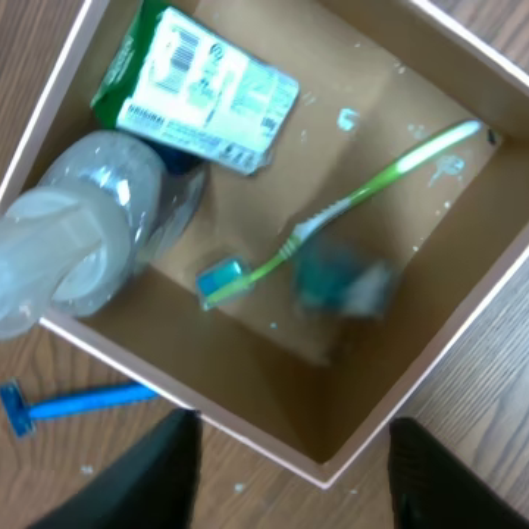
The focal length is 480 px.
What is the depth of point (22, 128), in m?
0.28
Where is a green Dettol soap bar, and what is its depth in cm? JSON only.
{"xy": [190, 93], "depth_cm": 20.8}
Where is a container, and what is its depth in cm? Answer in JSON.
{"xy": [300, 382], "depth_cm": 28.3}
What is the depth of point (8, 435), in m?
0.35
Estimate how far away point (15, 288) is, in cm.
12.8
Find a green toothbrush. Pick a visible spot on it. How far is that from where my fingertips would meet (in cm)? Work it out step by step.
Where the fingertips would meet: at (286, 434), depth ≈ 9.5 cm
Green toothbrush: at (457, 132), depth ≈ 26.4 cm
Ahead = object depth - fingertip depth = 26.4 - 9.5 = 16.9 cm
Right of the fingertips ≈ 9.3 cm
Down from the fingertips ≈ -10.7 cm
Total distance = √(ahead² + right² + down²) = √(16.9² + 9.3² + (-10.7)²) = 22.1 cm
